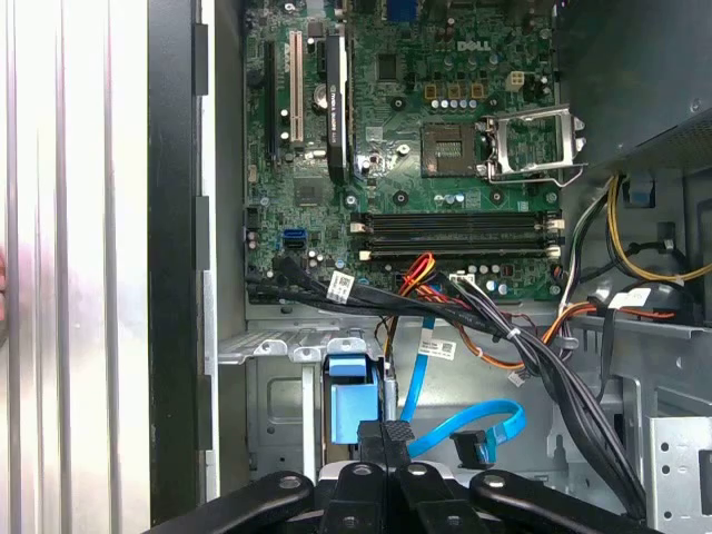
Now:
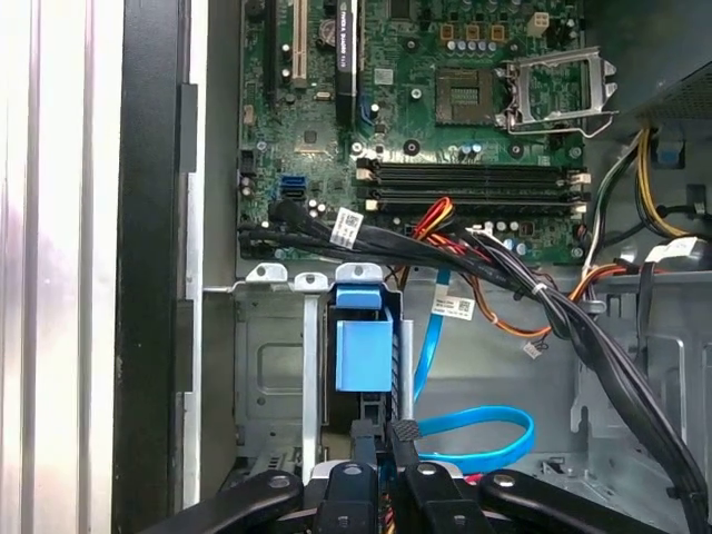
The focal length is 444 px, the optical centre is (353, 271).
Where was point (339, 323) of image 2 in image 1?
[333, 387]
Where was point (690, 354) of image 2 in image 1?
[645, 393]
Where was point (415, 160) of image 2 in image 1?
[404, 210]
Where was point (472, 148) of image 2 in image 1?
[455, 197]
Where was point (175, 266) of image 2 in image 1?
[195, 349]
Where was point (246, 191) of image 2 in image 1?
[252, 245]
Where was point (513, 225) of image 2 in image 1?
[494, 268]
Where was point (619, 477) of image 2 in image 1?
[594, 495]
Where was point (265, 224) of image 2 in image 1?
[270, 273]
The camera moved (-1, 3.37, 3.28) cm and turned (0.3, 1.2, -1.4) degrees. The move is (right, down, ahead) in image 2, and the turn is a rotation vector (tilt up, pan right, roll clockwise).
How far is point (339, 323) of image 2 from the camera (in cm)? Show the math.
In image 1: (333, 387)
Lens distortion: small
Without the rotation = (333, 387) rotated by (-0.3, -1.2, 1.4) degrees = (321, 389)
Shift in y = 389 − 323 = 66 px
Pixels from centre = 389 − 271 = 118 px
Depth = (focal length × move down − pixels from centre × move ahead) ÷ shift = (444 × 3.37 − 118 × 3.28) ÷ 66 = (1496.28 − 387.04) ÷ 66 = 1109.24 ÷ 66 = 16.8 cm
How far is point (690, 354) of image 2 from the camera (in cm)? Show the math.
In image 1: (645, 393)
Lens distortion: small
Without the rotation = (645, 393) rotated by (-0.3, -1.2, 1.4) degrees = (629, 401)
Shift in x = 629 − 690 = -61 px
Pixels from centre = 629 − 353 = 276 px
Depth = (focal length × move right − pixels from centre × move ahead) ÷ shift = (444 × (-1) − 276 × 3.28) ÷ (-61) = (-444 − 905.28) ÷ (-61) = -1349.28 ÷ (-61) = 22.1 cm
